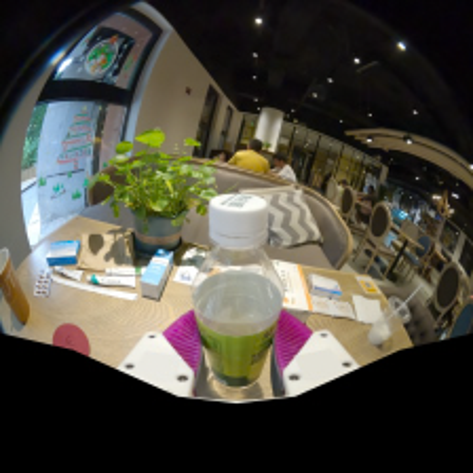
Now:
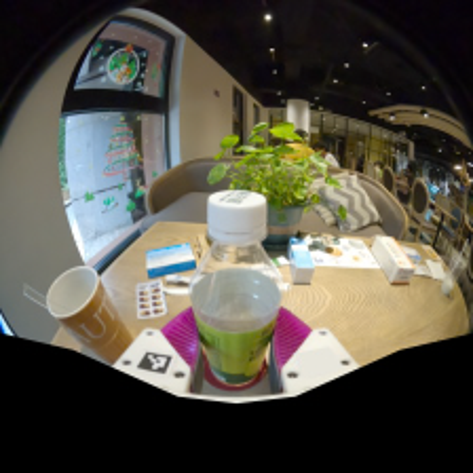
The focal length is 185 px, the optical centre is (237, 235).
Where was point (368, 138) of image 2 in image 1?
[338, 157]
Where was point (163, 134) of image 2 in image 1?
[121, 126]
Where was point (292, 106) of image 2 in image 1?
[265, 115]
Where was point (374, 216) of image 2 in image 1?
[314, 234]
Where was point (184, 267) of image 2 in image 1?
[68, 261]
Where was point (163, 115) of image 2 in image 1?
[126, 107]
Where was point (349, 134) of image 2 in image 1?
[319, 150]
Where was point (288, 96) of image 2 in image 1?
[264, 103]
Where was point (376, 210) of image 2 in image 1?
[318, 228]
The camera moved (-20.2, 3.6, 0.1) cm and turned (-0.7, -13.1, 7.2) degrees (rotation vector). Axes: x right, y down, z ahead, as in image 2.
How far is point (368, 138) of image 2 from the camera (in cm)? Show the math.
Same point in image 1: (338, 157)
Lens distortion: too large to triangulate
Depth by eye ≈ 428.8 cm
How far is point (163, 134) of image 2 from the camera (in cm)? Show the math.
Same point in image 1: (121, 126)
Lens distortion: too large to triangulate
Depth by eye ≈ 141.1 cm
